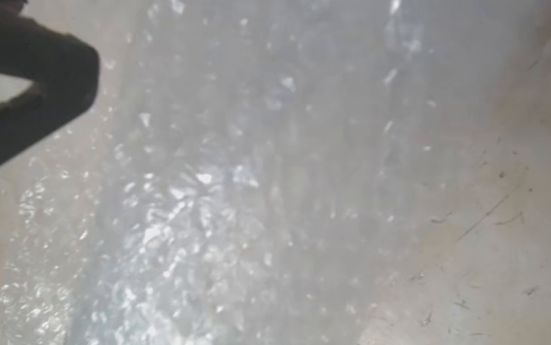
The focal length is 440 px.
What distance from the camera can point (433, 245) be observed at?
0.174 m

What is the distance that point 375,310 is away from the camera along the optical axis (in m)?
0.187

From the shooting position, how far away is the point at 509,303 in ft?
0.553

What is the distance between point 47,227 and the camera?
0.252m

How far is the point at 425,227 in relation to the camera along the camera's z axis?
0.173 meters

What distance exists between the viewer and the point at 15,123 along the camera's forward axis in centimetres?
8.4

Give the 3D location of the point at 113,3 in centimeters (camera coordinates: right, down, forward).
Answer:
(-7.8, -7.5, 20.2)

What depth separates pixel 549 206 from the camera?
0.517 ft

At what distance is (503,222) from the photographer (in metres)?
0.163

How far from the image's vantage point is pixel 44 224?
251 mm

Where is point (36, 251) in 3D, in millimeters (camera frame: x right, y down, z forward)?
(-150, 46, 260)
